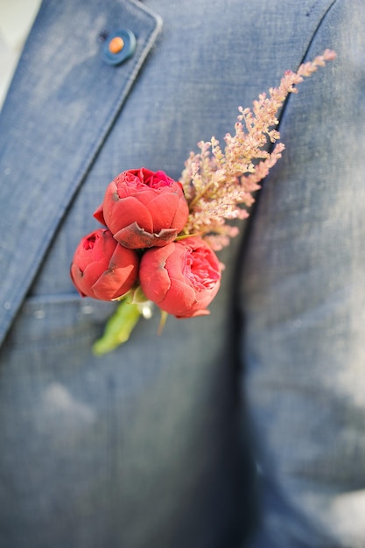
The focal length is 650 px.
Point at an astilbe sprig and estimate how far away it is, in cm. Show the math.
Pixel: (238, 162)
Endpoints: (187, 234), (326, 50)
Apparent size = sqrt((326 - 187)**2 + (234 - 50)**2) = 231 px
Actual size ~ 8.9 cm
Distance from the camera = focal length * actual size / apparent size = 650 * 8.9 / 231 = 25.0 cm
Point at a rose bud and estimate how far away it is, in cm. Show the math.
Pixel: (143, 208)
Endpoints: (98, 208), (187, 208)
Apparent size = 187 - 98 = 89 px
Actual size ~ 3.2 cm
Distance from the camera = focal length * actual size / apparent size = 650 * 3.2 / 89 = 23.4 cm
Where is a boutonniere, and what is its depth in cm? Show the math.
Pixel: (178, 221)
Endpoints: (94, 349), (328, 50)
Apparent size = sqrt((328 - 94)**2 + (349 - 50)**2) = 380 px
Actual size ~ 14.1 cm
Distance from the camera = focal length * actual size / apparent size = 650 * 14.1 / 380 = 24.1 cm
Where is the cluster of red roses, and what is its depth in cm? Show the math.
Pixel: (146, 247)
Endpoints: (104, 196), (206, 313)
Apparent size = sqrt((206 - 104)**2 + (313 - 196)**2) = 155 px
Actual size ~ 5.7 cm
Distance from the camera = focal length * actual size / apparent size = 650 * 5.7 / 155 = 23.9 cm
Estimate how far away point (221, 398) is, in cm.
37.5
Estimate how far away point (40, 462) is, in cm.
33.9
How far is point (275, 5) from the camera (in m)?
0.287
